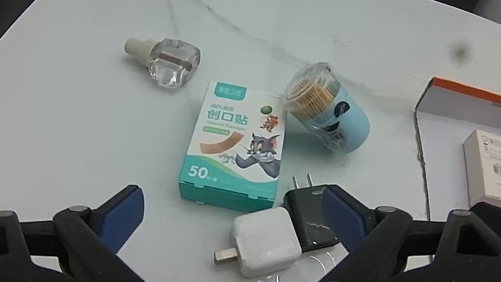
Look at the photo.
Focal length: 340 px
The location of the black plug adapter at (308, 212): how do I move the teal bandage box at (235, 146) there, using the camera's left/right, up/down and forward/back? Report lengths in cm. 5.1 right; 4.6 down; 1.9 back
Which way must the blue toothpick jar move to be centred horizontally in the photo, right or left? left
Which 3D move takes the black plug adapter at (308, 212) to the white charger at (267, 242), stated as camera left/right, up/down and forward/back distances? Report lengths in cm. 3.1 left; 1.3 down; 2.1 back
